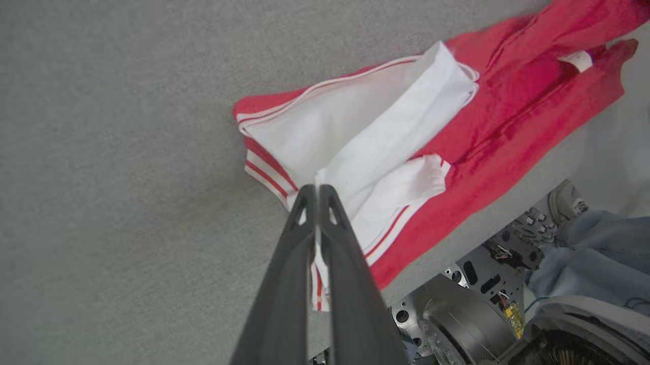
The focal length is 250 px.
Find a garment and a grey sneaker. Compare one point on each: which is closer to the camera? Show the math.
Garment: pixel (542, 94), depth ≈ 26.1 cm
Grey sneaker: pixel (567, 206), depth ≈ 78.4 cm
Depths: 26.1 < 78.4
Closer: garment
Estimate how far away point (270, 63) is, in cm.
20.0
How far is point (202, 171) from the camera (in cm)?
19.4
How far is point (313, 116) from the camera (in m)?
0.182
